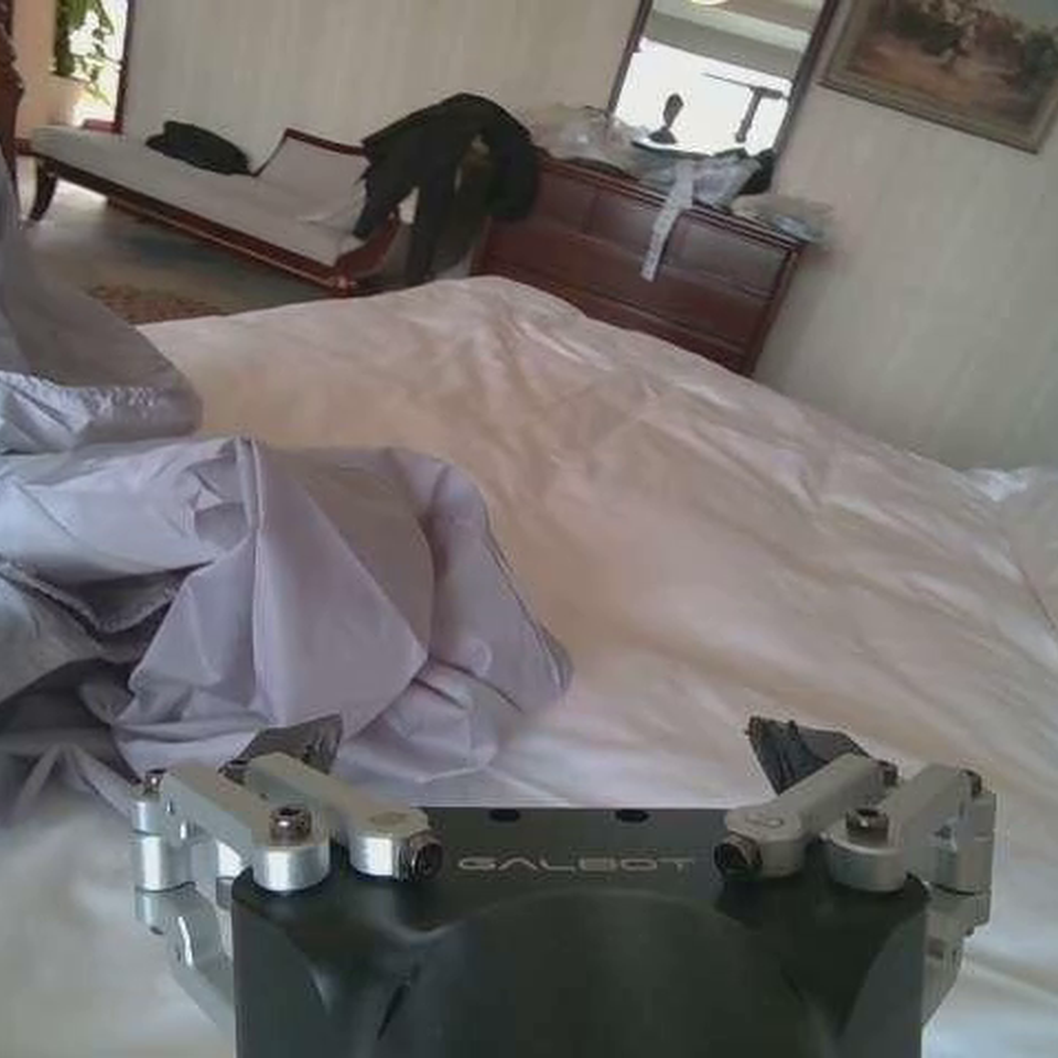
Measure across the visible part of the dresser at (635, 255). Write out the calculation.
Actual span ≈ 97.4 cm
Endpoints: (531, 215), (776, 309)
Span in the image = √((776 - 531)² + (309 - 215)²) = 262 px
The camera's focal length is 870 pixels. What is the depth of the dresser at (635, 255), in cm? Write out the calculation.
Depth = focal length · actual span / span in the image = 870 · 97.4 / 262 = 323.4 cm
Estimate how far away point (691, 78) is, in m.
3.311
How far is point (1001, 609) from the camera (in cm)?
91.2
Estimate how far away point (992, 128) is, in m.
3.059
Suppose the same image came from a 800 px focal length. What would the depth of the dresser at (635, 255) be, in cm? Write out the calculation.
Depth = focal length · actual span / span in the image = 800 · 97.4 / 262 = 297.4 cm
